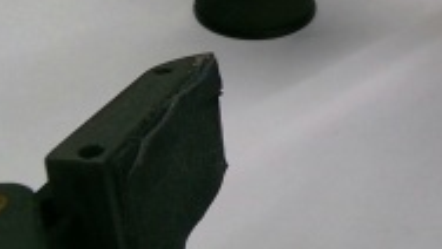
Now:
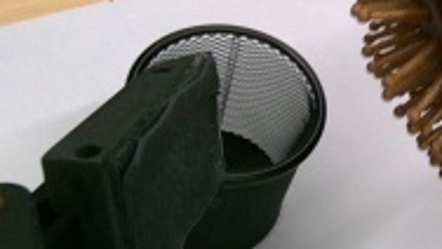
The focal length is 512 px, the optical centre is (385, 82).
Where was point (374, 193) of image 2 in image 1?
[397, 2]
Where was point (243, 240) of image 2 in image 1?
[283, 12]
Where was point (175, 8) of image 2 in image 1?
out of view
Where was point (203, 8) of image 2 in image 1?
out of view
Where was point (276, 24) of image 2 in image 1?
out of view
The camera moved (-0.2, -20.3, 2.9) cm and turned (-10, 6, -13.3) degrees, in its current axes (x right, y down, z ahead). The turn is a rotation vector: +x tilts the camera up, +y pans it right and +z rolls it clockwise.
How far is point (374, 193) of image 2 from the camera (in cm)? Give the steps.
In image 1: (397, 2)
Lens distortion: small
Without the rotation = (397, 2) rotated by (10, -6, 13.3) degrees = (373, -94)
Shift in y = -94 - 193 = -287 px
Pixels from centre = -94 - 82 = -176 px
Depth = (focal length · move down - pixels from centre · move ahead) / shift = (512 · (-20.3) - (-176) · 2.9) / (-287) = (-10393.6 - (-510.4)) / (-287) = -9883.2 / (-287) = 34.4 cm
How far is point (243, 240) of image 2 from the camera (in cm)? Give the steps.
In image 1: (283, 12)
Lens distortion: small
Without the rotation = (283, 12) rotated by (10, -6, 13.3) degrees = (251, -115)
Shift in y = -115 - 240 = -355 px
Pixels from centre = -115 - 82 = -197 px
Depth = (focal length · move down - pixels from centre · move ahead) / shift = (512 · (-20.3) - (-197) · 2.9) / (-355) = (-10393.6 - (-571.3)) / (-355) = -9822.3 / (-355) = 27.7 cm
